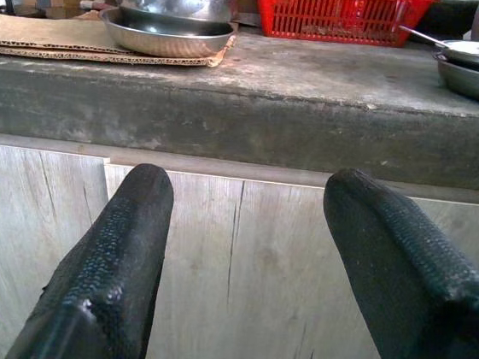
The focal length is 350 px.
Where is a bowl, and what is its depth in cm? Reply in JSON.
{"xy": [160, 38], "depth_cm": 35.1}
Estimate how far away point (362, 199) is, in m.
0.082
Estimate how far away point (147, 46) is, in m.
0.361
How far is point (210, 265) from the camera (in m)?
0.413
